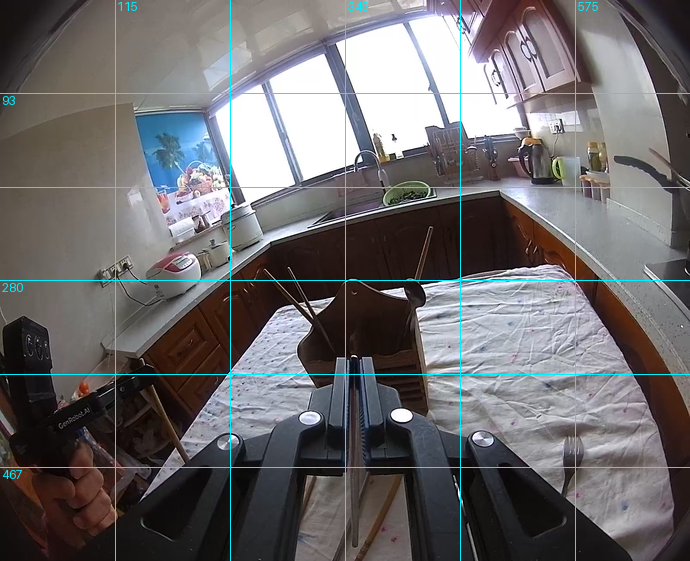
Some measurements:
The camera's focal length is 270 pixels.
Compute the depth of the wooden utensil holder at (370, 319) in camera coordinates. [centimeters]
approximately 34.4 centimetres
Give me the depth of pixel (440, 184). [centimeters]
approximately 166.6 centimetres
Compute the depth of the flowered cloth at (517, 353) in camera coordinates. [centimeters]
approximately 35.4 centimetres
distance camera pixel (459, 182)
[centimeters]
approximately 151.1 centimetres
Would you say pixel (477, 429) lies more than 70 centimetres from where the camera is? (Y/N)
N
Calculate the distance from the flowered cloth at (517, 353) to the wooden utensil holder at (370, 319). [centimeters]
approximately 24.6 centimetres
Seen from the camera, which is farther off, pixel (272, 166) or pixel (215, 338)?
pixel (272, 166)
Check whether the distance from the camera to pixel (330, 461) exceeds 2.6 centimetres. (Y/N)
Y
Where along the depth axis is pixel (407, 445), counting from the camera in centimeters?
approximately 6.8 centimetres
